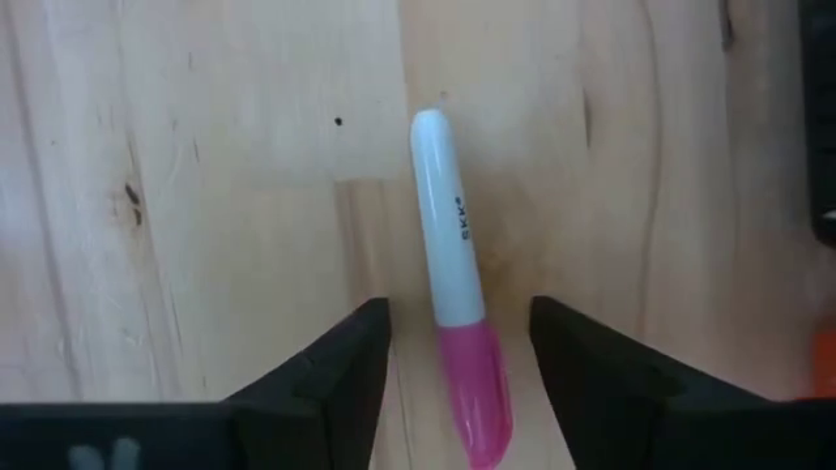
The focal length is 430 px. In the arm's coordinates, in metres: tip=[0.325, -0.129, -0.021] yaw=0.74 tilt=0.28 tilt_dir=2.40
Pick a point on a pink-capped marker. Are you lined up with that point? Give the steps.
Pink-capped marker: at (472, 354)
Spot straight below the gripper: (460, 308)
Offset right in the picture ≈ 0.001 m
Offset up in the picture ≈ -0.005 m
Picture right, in the arm's axes = (cos(yaw), sin(yaw)) = (cos(0.74), sin(0.74)) = (0.738, 0.674)
Picture up, in the arm's axes = (-sin(yaw), cos(yaw)) = (-0.674, 0.738)
Move = offset right * picture right + offset up * picture up = 0.001 * (0.738, 0.674) + (-0.005) * (-0.674, 0.738) = (0.004, -0.003) m
New position = tip + move = (0.325, -0.129) + (0.004, -0.003) = (0.329, -0.132) m
Distance to move = sqrt(0.004^2 + (-0.003)^2) = 0.005 m
Lined up (within 0.02 m)? 0.005 < 0.02, so yes
